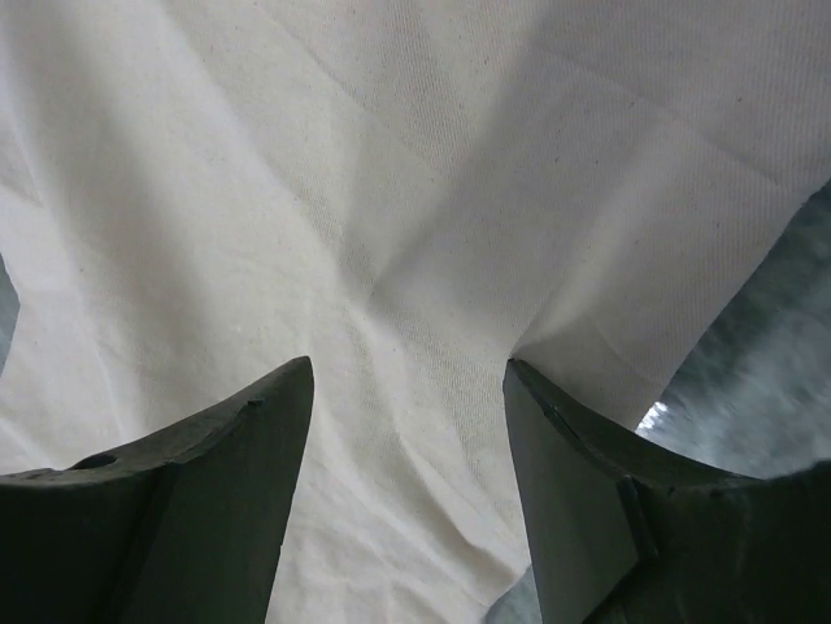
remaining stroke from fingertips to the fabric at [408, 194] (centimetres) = 3.4
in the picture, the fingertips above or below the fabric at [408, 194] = below
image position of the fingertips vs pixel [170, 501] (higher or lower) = higher
